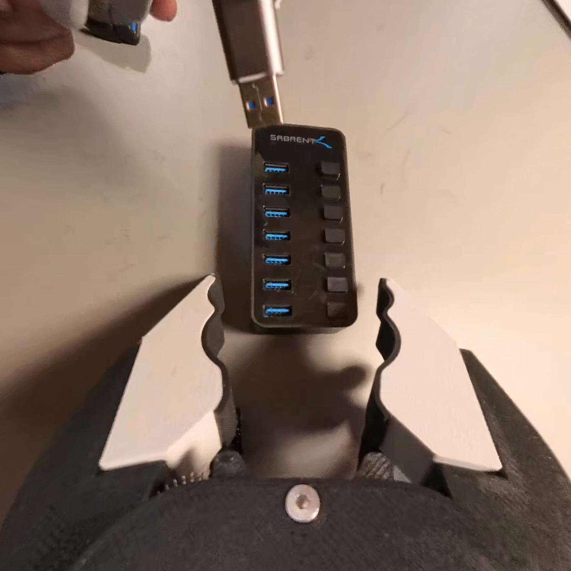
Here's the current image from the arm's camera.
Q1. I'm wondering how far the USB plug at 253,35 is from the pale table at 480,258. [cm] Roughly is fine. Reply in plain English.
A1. The actual distance between the pale table at 480,258 and the USB plug at 253,35 is close to 17 cm.

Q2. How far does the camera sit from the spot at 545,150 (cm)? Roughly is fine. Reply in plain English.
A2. The distance from the camera to the spot at 545,150 comes out to 20 cm.

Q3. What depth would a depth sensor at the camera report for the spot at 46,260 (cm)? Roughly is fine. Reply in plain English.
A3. Judging by eye, the spot at 46,260 is 15 cm from the camera.

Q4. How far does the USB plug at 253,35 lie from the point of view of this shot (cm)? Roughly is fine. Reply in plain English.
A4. The image puts the USB plug at 253,35 at a depth of 8 cm.

